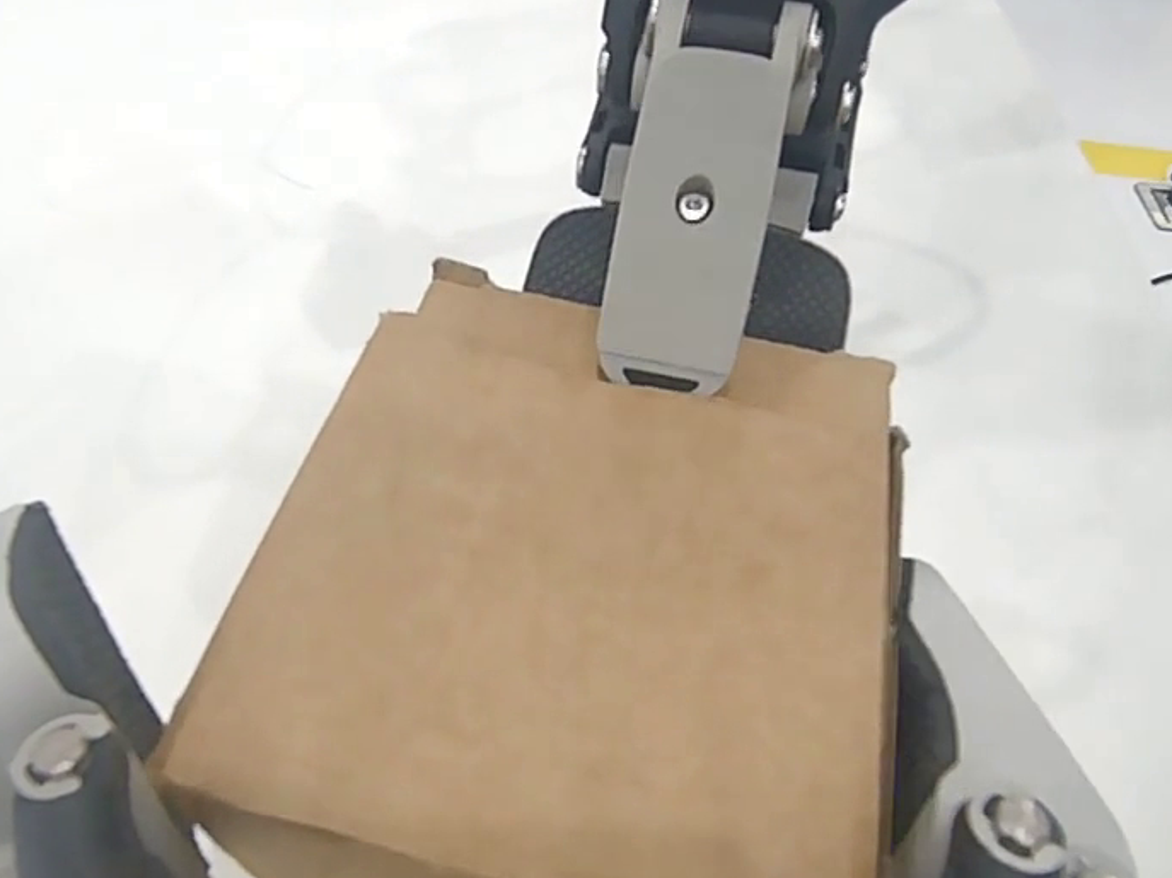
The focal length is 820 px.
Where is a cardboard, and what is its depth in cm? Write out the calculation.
Position in the image: (543, 689)
Edge pixels: (247, 569), (891, 717)
Size in the image = sqrt((891 - 247)**2 + (717 - 569)**2) = 661 px
True size ~ 8.0 cm
Depth = focal length * true size / size in the image = 820 * 8.0 / 661 = 9.9 cm
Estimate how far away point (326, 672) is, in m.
0.09
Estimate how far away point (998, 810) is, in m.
0.08
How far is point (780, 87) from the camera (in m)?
0.11
